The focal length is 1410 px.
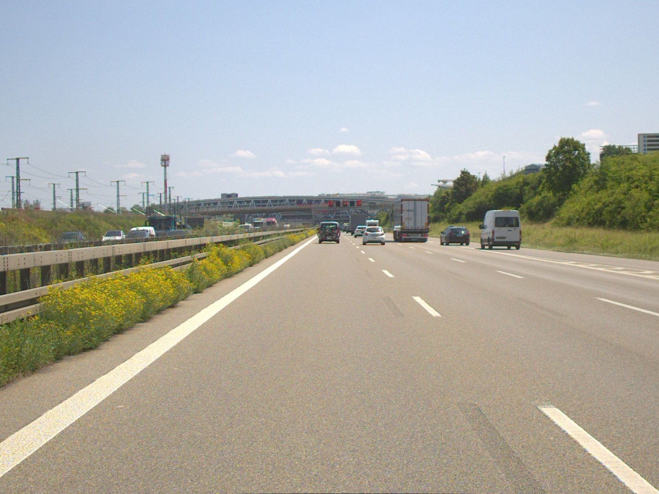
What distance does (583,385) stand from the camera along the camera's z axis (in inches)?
515

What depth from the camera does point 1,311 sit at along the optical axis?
14.8 metres

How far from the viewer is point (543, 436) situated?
32.6 ft

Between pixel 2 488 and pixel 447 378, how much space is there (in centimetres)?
635

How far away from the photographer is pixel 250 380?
13.4 m

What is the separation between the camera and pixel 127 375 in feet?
44.9

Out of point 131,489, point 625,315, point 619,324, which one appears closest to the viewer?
point 131,489

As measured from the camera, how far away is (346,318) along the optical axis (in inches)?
859

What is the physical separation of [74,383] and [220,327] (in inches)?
261

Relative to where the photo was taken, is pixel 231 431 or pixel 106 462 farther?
pixel 231 431

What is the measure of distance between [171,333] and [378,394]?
6.78m

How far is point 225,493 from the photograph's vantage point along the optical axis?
7814 millimetres

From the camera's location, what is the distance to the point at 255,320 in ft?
70.6

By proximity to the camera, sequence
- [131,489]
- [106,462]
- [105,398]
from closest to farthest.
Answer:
1. [131,489]
2. [106,462]
3. [105,398]

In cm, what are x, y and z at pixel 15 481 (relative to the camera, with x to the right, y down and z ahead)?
(-180, 134, 812)

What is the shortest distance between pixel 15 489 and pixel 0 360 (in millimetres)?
5568

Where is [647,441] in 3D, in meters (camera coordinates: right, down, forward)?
(2.19, 1.33, 9.70)

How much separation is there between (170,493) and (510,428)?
3375 millimetres

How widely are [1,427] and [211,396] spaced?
235cm

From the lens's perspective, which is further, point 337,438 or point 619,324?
point 619,324

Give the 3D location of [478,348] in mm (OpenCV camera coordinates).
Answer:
(1790, 1205, 16932)

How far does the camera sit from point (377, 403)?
11676 mm

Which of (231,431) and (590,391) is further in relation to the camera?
(590,391)
